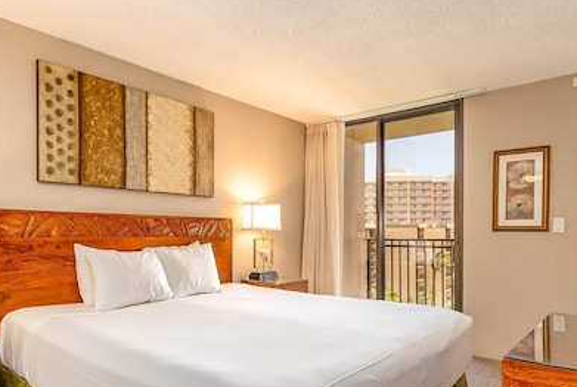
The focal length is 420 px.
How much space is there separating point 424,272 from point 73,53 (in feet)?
13.3

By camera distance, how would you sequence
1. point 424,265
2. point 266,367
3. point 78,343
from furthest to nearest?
point 424,265
point 78,343
point 266,367

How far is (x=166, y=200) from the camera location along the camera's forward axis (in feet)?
11.3

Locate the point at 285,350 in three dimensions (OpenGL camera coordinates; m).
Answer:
(-0.02, -0.61, -1.56)

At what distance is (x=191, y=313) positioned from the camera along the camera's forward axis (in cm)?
224

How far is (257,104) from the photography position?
4386 mm

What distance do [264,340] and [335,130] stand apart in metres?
3.52

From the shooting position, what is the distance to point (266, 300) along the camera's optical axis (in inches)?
110

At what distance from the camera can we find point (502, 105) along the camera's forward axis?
406cm

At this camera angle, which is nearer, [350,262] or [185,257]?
[185,257]

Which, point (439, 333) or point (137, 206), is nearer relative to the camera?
point (439, 333)

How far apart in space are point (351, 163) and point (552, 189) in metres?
1.93

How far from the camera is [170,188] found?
136 inches

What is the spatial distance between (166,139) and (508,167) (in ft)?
9.86

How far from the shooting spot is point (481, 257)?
4.03 meters

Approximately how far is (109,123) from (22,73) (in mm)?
632

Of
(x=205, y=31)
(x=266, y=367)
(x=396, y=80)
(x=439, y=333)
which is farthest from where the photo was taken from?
(x=396, y=80)

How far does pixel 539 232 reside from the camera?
3808 mm

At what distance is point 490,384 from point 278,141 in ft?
9.95

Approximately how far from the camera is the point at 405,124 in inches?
187

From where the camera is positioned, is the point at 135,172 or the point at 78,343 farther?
the point at 135,172

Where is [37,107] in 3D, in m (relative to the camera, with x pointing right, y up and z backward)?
(-1.66, 0.56, -2.63)

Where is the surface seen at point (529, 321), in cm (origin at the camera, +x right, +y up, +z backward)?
(205, -113, -377)
